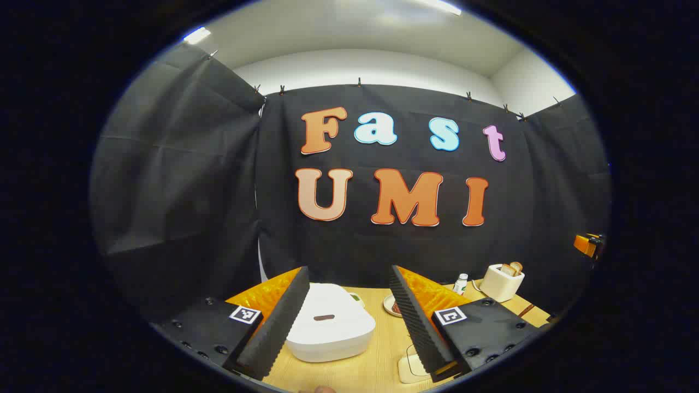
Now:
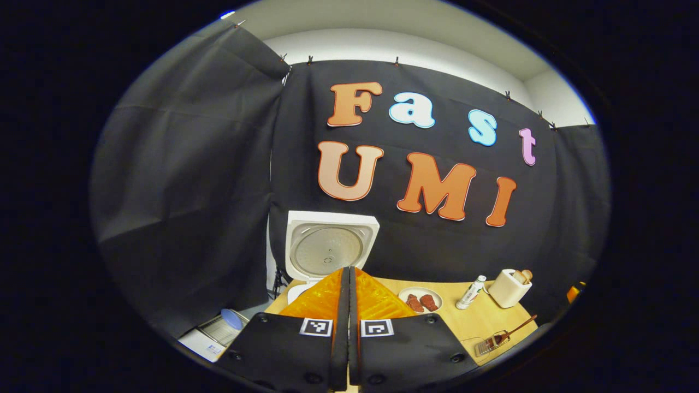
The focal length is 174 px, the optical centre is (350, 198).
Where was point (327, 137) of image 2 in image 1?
[303, 165]
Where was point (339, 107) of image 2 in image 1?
[310, 135]
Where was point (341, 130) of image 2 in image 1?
[313, 156]
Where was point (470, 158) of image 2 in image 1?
[435, 165]
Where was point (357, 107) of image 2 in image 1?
[326, 133]
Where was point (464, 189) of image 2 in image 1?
[434, 196]
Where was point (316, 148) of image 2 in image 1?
[294, 176]
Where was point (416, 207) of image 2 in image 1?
[390, 219]
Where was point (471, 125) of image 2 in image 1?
[432, 134]
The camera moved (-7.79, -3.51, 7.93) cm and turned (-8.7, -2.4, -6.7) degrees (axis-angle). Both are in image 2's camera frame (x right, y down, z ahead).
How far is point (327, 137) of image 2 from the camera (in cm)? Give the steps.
Match in image 1: (303, 165)
Lens distortion: too large to triangulate
Estimated depth ≈ 75.1 cm
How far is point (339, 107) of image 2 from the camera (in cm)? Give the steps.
Match in image 1: (310, 135)
Lens distortion: too large to triangulate
Estimated depth ≈ 72.0 cm
